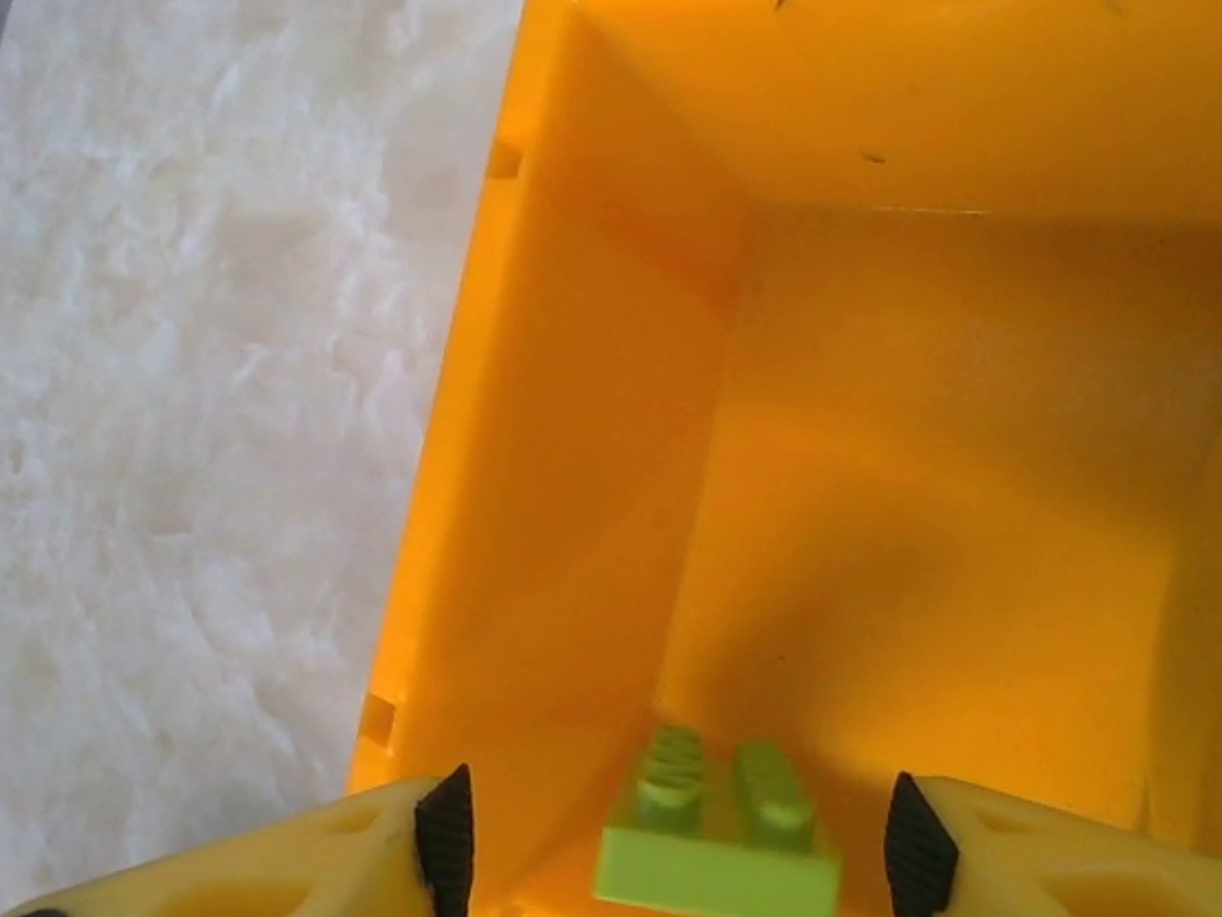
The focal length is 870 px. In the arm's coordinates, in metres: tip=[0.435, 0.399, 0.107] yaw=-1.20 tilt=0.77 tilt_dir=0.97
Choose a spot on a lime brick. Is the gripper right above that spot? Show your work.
Lime brick: pixel (713, 847)
Spot straight below the gripper: (890, 734)
Offset right in the picture ~ -0.006 m
Offset up in the picture ~ -0.008 m
Picture right, in the arm's axes = (cos(yaw), sin(yaw)) = (cos(-1.20), sin(-1.20)) = (0.362, -0.932)
Picture up, in the arm's axes = (-sin(yaw), cos(yaw)) = (0.932, 0.362)
Move = offset right * picture right + offset up * picture up = -0.006 * (0.362, -0.932) + (-0.008) * (0.932, 0.362) = (-0.010, 0.003) m
New position = tip + move = (0.435, 0.399) + (-0.010, 0.003) = (0.425, 0.402) m
Distance to move = sqrt((-0.010)**2 + 0.003**2) = 0.010 m
Lined up (within 0.02 m)? 0.010 < 0.02, so yes
